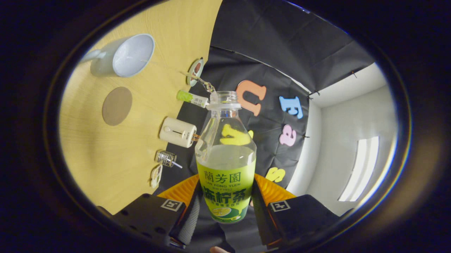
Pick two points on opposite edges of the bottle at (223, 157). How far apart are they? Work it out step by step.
Real size ≈ 5.6 cm
Opposite edges: (195, 157), (255, 157)
Apparent size = 255 − 195 = 60 px
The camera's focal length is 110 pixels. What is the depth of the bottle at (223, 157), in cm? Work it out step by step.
Distance from the camera = focal length × real size ÷ apparent size = 110 × 5.6 ÷ 60 = 10.3 cm
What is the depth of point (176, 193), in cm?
8.3
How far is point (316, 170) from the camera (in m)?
1.426
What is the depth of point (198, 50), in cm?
47.6
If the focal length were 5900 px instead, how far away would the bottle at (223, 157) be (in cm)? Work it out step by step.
Distance from the camera = focal length × real size ÷ apparent size = 5900 × 5.6 ÷ 60 = 550.7 cm
